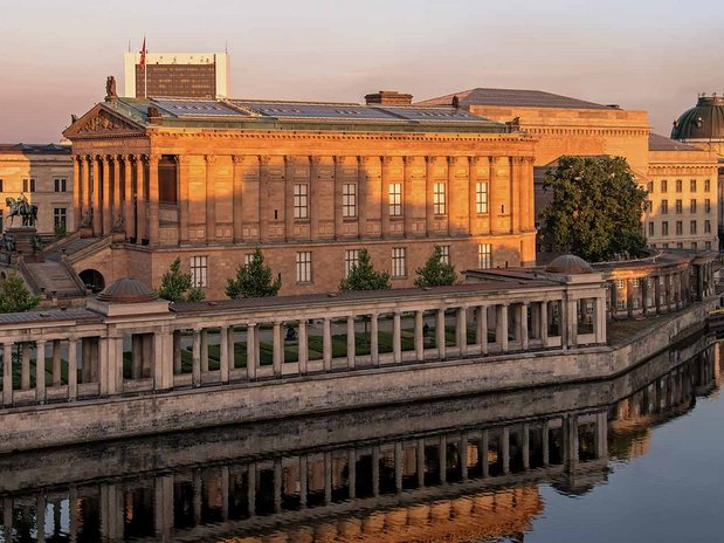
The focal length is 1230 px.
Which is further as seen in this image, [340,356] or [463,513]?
[340,356]

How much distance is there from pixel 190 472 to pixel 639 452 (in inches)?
961

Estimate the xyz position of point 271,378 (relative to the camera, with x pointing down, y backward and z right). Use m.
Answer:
(6.18, -70.99, -5.20)

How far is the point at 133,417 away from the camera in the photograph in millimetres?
66003

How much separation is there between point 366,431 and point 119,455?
14342mm

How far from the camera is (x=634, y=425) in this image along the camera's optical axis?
73.6 meters

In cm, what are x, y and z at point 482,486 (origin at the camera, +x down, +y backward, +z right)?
(1049, -6045, 588)

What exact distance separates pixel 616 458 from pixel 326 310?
1900 centimetres

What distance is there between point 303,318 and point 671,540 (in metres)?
27.8

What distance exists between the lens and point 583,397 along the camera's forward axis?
261ft

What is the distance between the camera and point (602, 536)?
172 feet

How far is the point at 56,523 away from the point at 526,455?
84.1 feet

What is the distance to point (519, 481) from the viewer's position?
61.5 meters

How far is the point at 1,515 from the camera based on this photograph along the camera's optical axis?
176 ft

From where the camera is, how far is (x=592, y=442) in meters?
69.1

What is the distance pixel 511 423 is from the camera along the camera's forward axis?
72519 mm

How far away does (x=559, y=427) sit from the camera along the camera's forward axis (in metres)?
71.9

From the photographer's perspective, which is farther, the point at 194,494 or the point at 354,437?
the point at 354,437

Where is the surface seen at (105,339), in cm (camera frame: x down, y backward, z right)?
(366, -6546, -1369)

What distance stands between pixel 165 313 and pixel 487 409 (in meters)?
21.1

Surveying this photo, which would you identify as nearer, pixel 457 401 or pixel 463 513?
pixel 463 513
